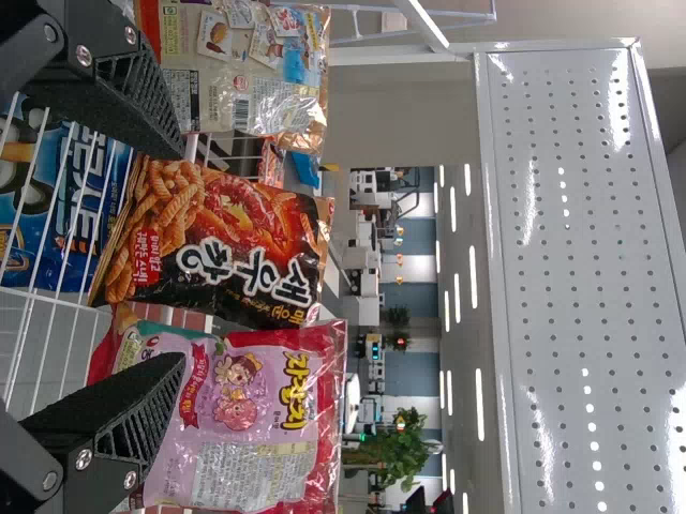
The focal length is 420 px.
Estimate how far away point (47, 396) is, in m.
0.325
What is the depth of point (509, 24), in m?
1.850
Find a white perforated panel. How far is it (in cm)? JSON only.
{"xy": [585, 280], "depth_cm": 41.1}
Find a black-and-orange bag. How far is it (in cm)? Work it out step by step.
Location: (230, 229)
Edge pixels: (117, 229), (325, 261)
Size in pixels = √((325 − 117)² + (261 − 229)²) = 210 px
Physical size ≈ 18.1 cm
Depth = focal length × physical size / size in pixels = 420 × 18.1 / 210 = 36.2 cm
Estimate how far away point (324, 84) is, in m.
0.491
